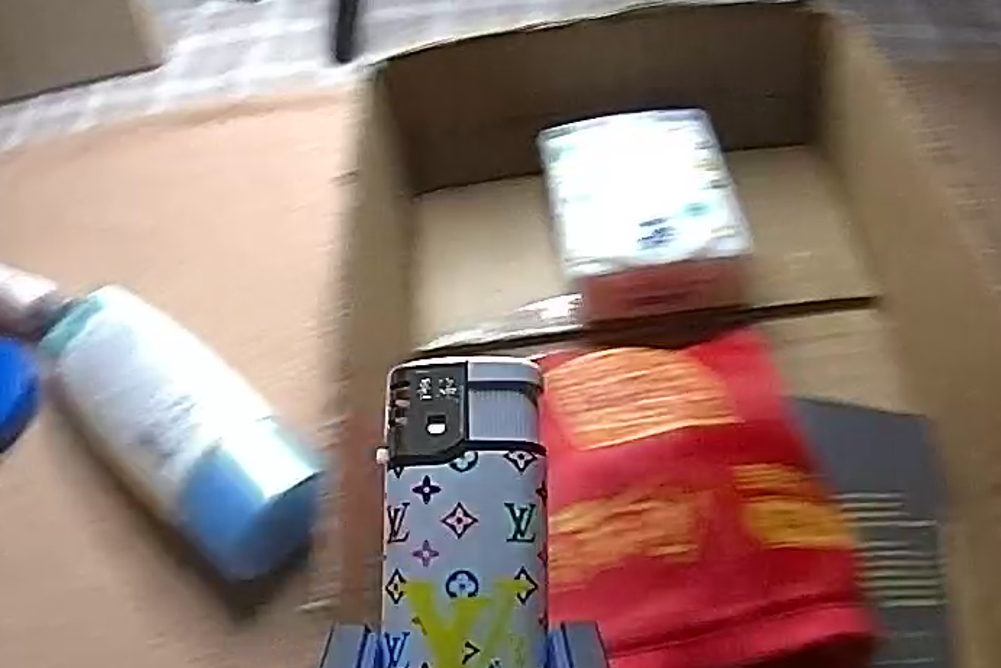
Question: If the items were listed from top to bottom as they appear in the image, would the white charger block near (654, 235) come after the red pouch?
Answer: no

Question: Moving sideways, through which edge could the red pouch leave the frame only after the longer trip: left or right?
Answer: left

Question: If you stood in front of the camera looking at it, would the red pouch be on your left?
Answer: yes

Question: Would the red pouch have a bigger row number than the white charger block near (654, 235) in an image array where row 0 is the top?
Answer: yes

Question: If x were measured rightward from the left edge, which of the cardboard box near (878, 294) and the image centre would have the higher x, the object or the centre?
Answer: the object

